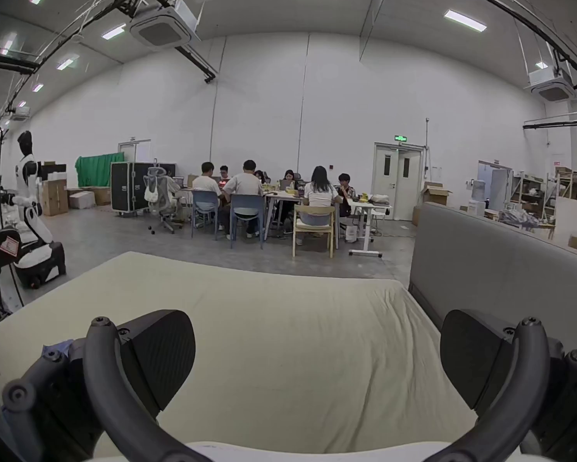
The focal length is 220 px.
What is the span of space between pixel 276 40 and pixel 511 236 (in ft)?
23.491

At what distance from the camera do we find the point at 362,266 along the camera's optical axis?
107.93 inches

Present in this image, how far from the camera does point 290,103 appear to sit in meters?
5.314

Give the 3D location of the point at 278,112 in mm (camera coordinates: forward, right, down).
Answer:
(5417, -331, -3176)

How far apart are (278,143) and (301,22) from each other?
3.614 metres

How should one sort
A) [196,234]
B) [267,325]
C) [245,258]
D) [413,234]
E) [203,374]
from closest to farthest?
[203,374], [267,325], [245,258], [196,234], [413,234]

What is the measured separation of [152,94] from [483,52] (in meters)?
10.642

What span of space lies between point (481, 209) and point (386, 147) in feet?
10.302

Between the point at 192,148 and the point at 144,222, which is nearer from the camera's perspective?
the point at 144,222

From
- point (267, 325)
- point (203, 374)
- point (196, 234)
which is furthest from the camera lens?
point (196, 234)

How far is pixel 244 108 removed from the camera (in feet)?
17.981

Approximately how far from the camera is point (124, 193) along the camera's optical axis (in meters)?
4.305

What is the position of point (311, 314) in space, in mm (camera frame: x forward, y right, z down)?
(950, 95, 378)

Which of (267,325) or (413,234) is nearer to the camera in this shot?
(267,325)

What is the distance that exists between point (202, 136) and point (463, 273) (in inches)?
265.71

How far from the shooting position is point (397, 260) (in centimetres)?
292.2

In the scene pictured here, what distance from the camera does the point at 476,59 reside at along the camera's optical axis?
358.9 centimetres

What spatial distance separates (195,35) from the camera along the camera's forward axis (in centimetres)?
243.2

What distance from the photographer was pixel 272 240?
3712mm

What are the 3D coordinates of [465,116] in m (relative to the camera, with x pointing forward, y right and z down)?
(4.642, 5.412, -3.461)

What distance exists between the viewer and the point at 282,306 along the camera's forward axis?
1.013 metres

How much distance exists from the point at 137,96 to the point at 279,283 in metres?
8.526
